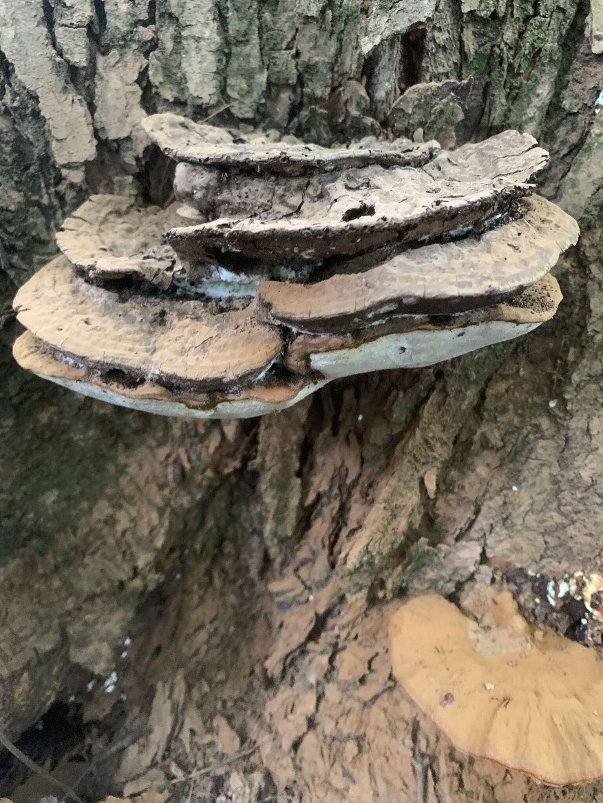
Taking the surface at (452, 83) as the closer one, how much farther is the surface at (115, 430)? Round it.
Around 8 cm, I think.
Where along the depth axis is the twig at (220, 764), counting from the camera? Round it.
The camera is 30 cm from the twig at (220, 764).
what is distance of the surface at (19, 57) to the camera
Round it.
I'd say 22 cm.
Check: the surface at (292, 20) nearer than 10 cm to camera? Reply YES or NO.
NO.
